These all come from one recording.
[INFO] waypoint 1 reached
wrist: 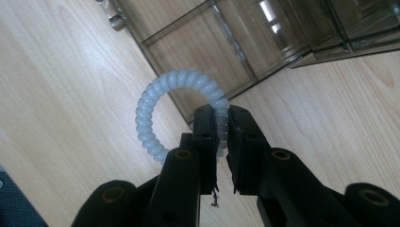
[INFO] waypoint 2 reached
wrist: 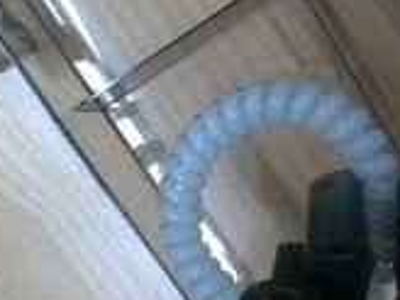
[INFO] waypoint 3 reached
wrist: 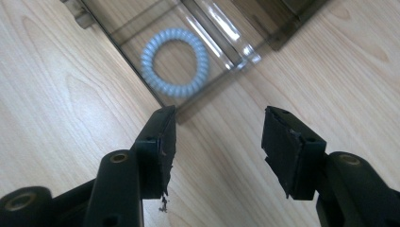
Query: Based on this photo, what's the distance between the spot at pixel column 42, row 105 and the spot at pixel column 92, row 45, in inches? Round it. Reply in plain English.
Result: They're about 2 inches apart.
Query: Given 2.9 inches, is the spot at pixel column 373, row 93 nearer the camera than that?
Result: no
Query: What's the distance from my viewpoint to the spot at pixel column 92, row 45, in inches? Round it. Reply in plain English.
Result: Roughly 6 inches.
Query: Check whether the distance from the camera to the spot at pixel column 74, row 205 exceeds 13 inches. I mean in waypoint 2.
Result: no
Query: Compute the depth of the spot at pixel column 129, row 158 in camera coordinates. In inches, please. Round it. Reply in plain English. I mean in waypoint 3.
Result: It's 3 inches away.
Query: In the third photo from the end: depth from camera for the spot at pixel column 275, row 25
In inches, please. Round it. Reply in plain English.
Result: Looks like 7 inches.
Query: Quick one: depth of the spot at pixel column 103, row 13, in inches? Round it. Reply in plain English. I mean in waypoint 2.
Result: It's 6 inches away.
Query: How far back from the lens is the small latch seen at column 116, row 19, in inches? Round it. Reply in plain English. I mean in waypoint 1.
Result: That's 6 inches.
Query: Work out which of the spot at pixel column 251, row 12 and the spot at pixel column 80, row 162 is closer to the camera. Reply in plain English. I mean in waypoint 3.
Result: That would be the spot at pixel column 80, row 162.
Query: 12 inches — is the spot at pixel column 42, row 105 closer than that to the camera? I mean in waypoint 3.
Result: yes
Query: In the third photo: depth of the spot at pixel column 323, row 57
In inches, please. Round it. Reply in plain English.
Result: The camera is 7 inches from the spot at pixel column 323, row 57.
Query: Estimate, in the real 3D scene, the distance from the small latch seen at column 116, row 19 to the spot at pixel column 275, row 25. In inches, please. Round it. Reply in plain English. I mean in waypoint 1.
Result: Roughly 5 inches.
